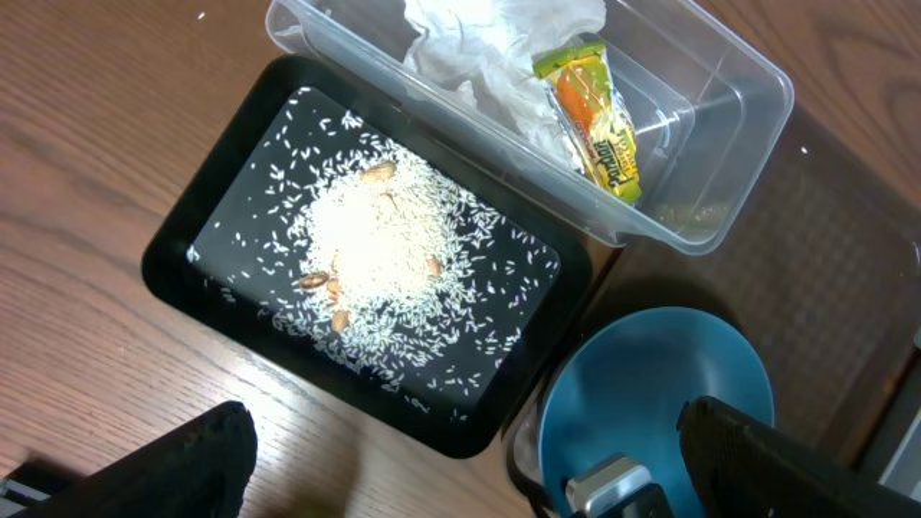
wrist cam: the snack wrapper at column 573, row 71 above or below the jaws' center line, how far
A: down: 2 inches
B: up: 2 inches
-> B
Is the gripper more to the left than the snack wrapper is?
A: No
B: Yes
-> B
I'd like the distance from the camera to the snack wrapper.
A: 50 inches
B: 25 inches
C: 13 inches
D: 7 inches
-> C
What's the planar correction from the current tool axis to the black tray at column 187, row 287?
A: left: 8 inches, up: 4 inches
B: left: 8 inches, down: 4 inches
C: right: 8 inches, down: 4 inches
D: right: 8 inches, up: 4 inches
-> B
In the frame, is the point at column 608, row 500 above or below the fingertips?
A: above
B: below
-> B
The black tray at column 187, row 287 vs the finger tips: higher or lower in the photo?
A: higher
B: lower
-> A
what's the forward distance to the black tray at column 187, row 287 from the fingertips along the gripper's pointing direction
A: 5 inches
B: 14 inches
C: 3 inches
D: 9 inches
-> D
